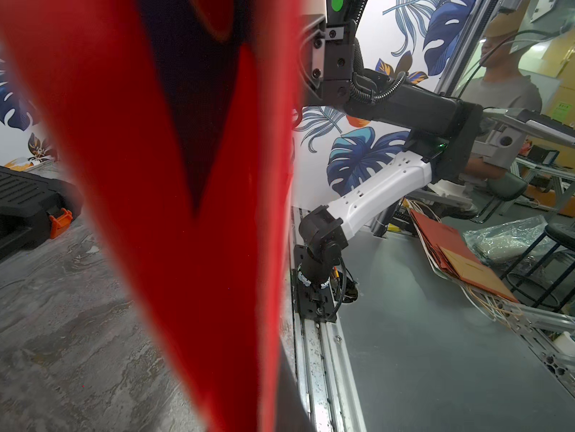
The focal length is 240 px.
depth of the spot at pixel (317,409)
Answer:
13.5 in.
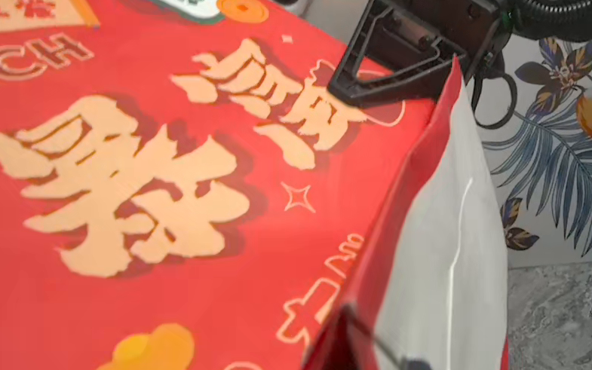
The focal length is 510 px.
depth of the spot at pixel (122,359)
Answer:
4.6 in.
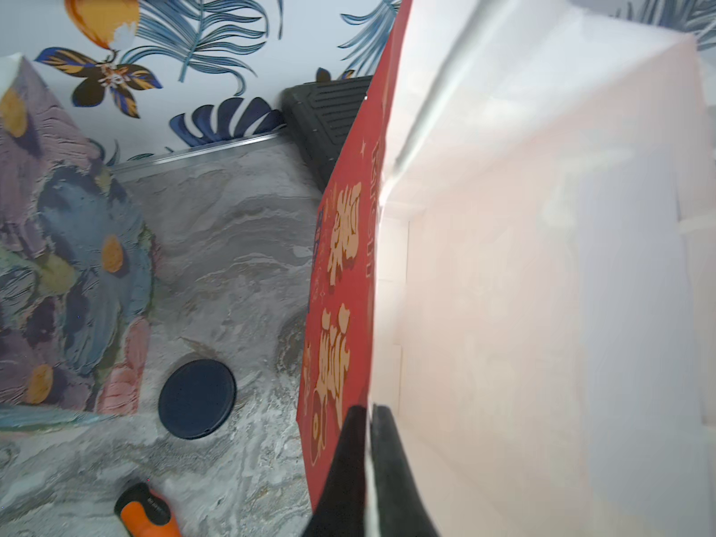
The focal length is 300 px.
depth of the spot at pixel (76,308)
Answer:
10.3 in.
